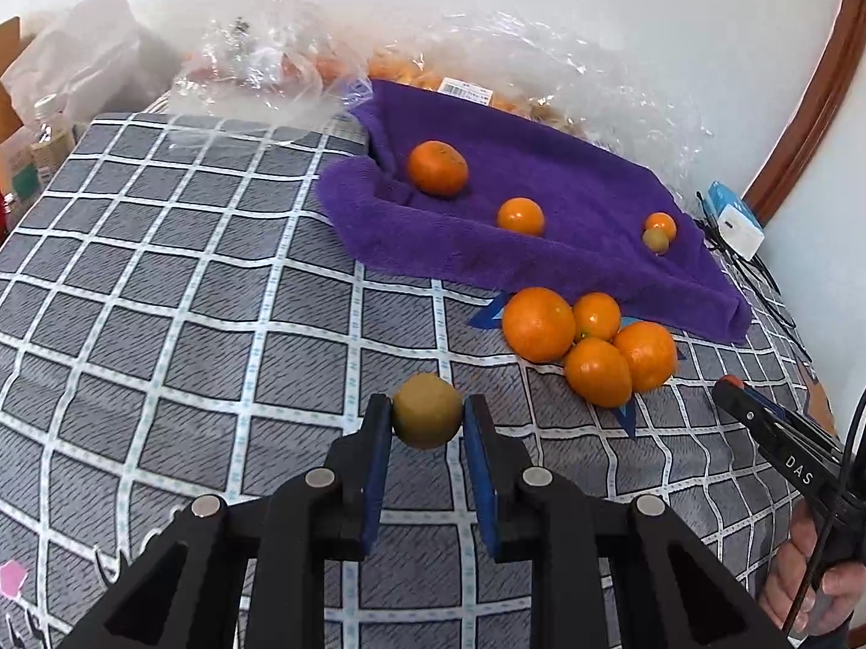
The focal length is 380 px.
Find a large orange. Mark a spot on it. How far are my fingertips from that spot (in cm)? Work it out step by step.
Where the fingertips would meet: at (425, 409), depth ≈ 13.1 cm
Large orange: at (536, 322), depth ≈ 17.6 cm
Ahead = object depth - fingertip depth = 17.6 - 13.1 = 4.5 cm
Right of the fingertips ≈ 5.3 cm
Down from the fingertips ≈ -2.9 cm
Straight-line distance = √(ahead² + right² + down²) = √(4.5² + 5.3² + (-2.9)²) = 7.5 cm
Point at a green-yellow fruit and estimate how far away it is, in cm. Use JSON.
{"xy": [426, 420], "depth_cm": 11.2}
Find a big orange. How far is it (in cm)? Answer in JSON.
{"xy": [597, 372], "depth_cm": 17.1}
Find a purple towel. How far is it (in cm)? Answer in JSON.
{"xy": [597, 198], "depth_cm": 33.8}
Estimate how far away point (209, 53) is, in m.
0.23
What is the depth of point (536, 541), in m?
0.06
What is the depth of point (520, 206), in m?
0.23
